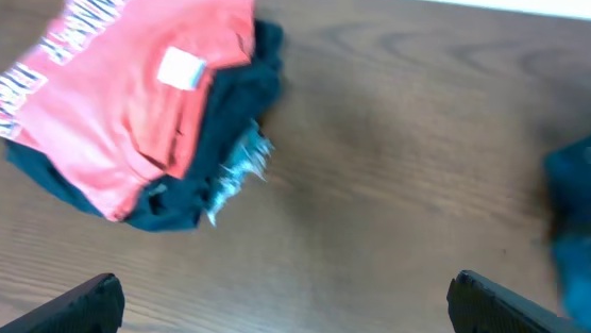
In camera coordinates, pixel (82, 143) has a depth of 12 inches.
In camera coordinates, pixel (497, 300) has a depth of 3 inches.
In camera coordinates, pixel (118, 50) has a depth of 13 inches.
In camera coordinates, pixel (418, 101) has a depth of 19 inches.
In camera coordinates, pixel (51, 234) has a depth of 16 inches.
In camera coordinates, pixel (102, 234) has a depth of 16 inches.
